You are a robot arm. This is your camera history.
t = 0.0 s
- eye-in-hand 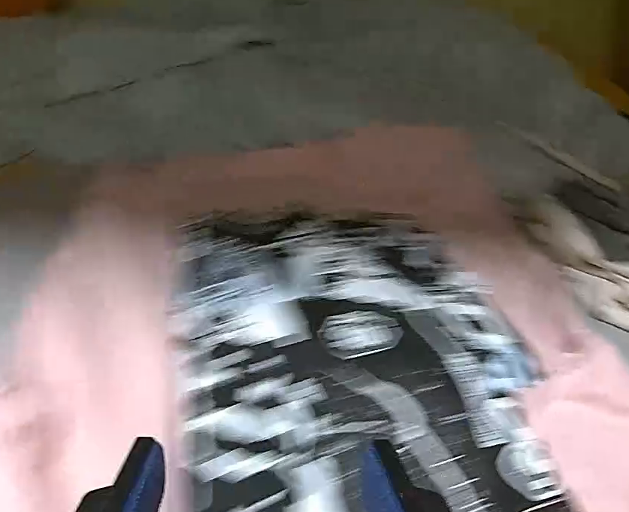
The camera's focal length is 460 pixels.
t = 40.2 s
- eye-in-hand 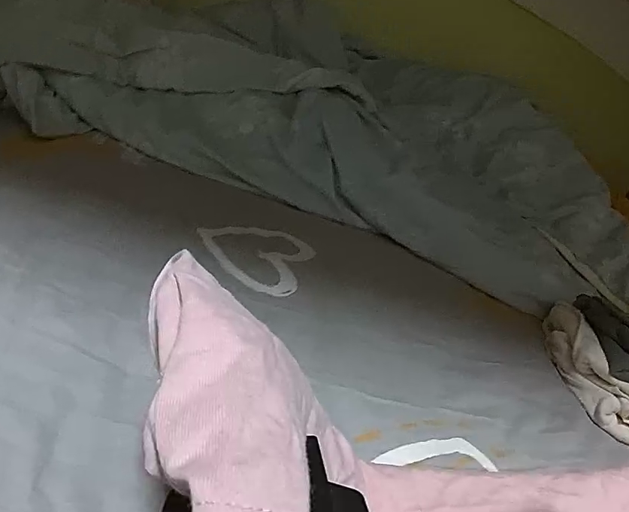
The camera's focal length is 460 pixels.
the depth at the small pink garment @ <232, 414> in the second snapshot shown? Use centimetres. around 10 centimetres
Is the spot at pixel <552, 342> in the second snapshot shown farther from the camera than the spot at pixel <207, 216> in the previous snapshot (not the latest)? yes
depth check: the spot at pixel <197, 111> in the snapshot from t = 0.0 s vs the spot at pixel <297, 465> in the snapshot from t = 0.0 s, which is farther the spot at pixel <197, 111> in the snapshot from t = 0.0 s
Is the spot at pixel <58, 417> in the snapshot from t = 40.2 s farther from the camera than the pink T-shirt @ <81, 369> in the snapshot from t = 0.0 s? no
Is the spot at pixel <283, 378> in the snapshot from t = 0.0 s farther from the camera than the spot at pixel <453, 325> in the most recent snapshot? no
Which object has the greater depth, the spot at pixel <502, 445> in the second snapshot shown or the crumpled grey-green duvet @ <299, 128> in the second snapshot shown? the crumpled grey-green duvet @ <299, 128> in the second snapshot shown
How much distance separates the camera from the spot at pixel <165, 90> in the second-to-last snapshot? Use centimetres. around 58 centimetres
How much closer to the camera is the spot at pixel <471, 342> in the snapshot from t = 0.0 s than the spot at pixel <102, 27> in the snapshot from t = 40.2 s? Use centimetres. 29 centimetres
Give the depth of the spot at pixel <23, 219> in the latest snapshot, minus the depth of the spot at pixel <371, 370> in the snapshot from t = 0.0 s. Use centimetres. 5 centimetres
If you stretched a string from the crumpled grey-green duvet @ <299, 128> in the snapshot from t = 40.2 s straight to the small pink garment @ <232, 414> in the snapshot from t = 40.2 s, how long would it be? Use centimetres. around 55 centimetres
